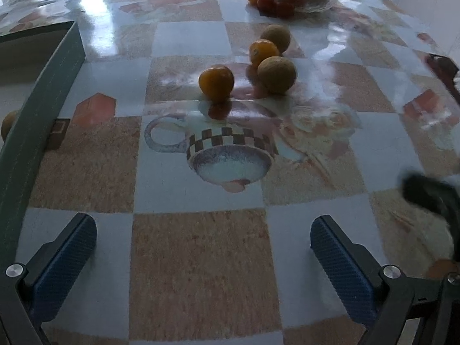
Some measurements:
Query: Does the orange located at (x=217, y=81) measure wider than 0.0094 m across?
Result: Yes
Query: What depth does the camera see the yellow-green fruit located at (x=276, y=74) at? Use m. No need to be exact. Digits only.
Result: 0.16
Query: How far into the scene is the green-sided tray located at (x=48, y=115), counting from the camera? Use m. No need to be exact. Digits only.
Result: 0.15
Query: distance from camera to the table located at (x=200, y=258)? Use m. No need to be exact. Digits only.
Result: 0.11
